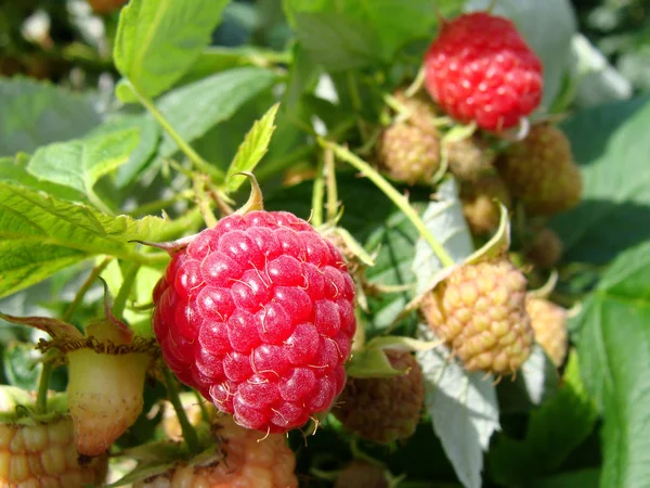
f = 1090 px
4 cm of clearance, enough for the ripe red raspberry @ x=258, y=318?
yes
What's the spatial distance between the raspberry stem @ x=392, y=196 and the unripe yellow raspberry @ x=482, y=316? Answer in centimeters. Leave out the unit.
1.9
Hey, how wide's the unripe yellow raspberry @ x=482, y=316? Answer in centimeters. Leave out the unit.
1.4
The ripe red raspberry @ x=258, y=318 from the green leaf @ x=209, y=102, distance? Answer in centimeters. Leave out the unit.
5.9
